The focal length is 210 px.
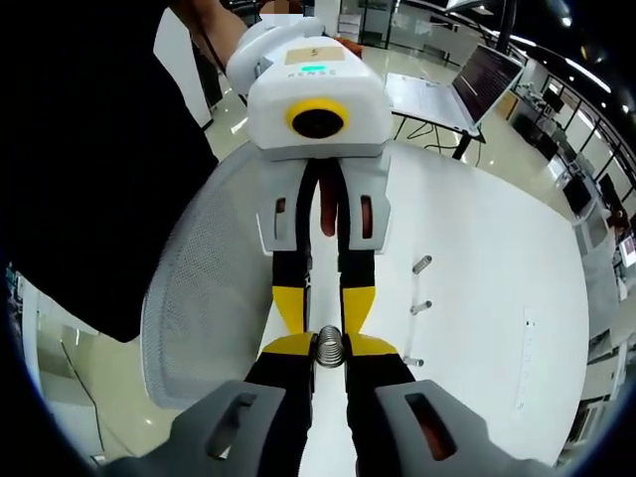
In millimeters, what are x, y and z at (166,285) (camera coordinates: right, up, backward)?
(-198, -53, -202)

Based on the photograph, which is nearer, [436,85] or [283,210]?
[283,210]

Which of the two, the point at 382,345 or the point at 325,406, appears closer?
the point at 382,345

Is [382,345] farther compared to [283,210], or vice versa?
[283,210]

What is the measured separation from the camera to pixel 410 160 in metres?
0.513

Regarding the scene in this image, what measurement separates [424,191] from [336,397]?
47.3cm

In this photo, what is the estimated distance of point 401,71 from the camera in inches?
108.83

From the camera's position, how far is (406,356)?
0.295m

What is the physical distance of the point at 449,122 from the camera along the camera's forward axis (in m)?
0.389

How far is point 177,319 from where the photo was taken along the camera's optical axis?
22.5 cm

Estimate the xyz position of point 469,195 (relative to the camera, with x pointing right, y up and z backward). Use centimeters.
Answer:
(39.1, 13.0, -46.8)

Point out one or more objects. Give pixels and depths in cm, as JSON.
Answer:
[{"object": "spring", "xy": [330, 346], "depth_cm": 10.9}]

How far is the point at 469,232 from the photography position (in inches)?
16.23

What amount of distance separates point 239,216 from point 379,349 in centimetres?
31.7

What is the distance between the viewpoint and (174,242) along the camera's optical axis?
0.221 m

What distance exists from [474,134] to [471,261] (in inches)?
12.29

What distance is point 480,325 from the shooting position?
313mm
